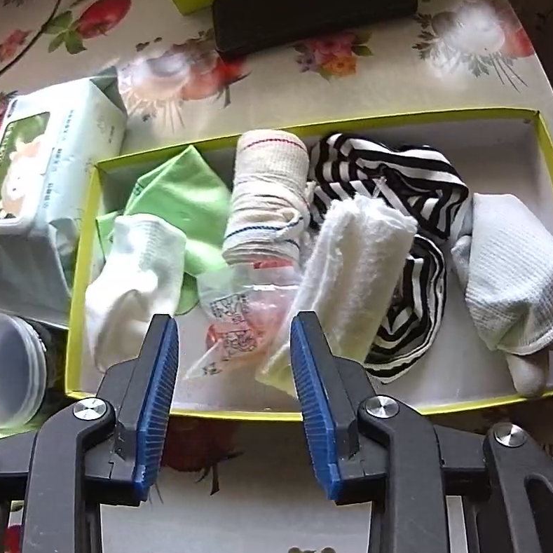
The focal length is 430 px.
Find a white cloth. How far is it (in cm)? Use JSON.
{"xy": [139, 280], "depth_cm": 21.0}
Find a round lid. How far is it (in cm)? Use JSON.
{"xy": [3, 381], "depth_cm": 21.3}
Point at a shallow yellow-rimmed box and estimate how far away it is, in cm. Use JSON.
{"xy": [502, 151], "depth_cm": 22.4}
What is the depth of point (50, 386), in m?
0.22
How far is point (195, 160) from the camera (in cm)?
25.6
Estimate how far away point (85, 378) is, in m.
0.24
